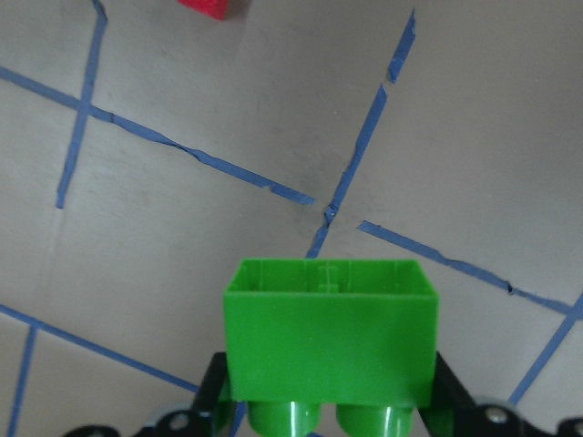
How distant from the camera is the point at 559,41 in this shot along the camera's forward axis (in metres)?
0.33

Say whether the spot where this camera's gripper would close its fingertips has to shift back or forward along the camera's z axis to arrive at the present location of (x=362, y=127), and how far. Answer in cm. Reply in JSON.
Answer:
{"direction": "forward", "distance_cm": 21.1}

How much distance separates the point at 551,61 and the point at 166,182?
1.145 feet

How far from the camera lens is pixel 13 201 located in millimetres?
433

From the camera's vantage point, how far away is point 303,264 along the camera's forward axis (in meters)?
0.15

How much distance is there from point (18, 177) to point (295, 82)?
11.58 inches

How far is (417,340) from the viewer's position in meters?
0.12

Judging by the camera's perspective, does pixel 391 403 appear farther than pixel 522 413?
No

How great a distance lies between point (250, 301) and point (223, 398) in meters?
0.03

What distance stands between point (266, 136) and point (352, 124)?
7.8 cm

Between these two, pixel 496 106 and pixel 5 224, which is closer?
pixel 496 106

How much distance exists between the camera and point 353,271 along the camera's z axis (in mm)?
145

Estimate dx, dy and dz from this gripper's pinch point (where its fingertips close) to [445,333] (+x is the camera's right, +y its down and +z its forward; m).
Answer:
(0.140, 0.057, 0.262)

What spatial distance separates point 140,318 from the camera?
0.46 m

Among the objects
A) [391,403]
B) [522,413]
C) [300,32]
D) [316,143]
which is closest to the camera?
[391,403]

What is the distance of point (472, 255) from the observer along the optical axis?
395mm

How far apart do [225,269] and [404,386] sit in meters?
0.32

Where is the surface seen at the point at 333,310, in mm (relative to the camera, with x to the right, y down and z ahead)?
(11, 26, 119)

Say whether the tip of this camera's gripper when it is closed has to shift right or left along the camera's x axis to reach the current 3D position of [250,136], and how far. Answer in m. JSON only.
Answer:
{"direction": "left", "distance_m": 0.051}

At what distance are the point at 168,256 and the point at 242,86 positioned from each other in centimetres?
18.5

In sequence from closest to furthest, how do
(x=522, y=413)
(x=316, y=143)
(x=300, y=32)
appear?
1. (x=300, y=32)
2. (x=316, y=143)
3. (x=522, y=413)

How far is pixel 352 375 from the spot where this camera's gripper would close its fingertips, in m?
0.04

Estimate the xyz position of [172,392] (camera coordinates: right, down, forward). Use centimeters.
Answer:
(-13.8, 20.0, 48.5)

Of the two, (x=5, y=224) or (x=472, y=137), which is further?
(x=5, y=224)

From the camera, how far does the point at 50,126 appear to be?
40.4 cm

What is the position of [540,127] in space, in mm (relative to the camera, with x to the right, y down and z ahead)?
(207, -77, 354)

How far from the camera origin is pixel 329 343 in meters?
0.12
